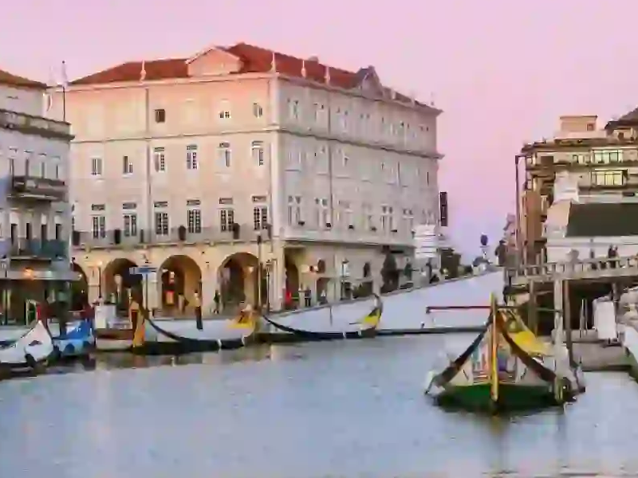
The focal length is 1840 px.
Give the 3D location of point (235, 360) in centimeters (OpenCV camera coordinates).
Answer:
(-279, 408, 6187)

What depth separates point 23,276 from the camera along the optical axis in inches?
3089

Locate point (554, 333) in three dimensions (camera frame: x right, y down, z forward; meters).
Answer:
(6.76, 2.71, 52.78)

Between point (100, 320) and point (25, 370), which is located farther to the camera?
point (100, 320)

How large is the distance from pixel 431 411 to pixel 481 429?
4343mm

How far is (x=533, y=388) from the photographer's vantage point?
107ft

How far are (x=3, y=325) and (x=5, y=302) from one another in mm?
9659

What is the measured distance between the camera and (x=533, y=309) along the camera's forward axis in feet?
158

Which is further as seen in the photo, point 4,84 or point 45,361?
point 4,84

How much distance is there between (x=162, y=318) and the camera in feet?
262

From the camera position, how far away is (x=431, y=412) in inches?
1336

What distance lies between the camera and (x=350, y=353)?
6781cm

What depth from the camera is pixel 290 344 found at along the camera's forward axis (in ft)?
260

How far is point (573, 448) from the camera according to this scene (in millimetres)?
26717

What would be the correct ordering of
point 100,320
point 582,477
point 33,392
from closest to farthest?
point 582,477 → point 33,392 → point 100,320

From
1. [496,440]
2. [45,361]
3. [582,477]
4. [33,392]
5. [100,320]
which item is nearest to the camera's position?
[582,477]

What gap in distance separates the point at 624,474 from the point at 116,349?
43469 mm

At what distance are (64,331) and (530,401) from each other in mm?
29463

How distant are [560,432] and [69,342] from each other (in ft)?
103

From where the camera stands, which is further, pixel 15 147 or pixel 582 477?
pixel 15 147

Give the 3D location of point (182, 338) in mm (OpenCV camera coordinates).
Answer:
(-5019, 3673, 67781)

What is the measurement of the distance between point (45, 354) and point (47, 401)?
12800 millimetres

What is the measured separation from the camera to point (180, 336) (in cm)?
6897
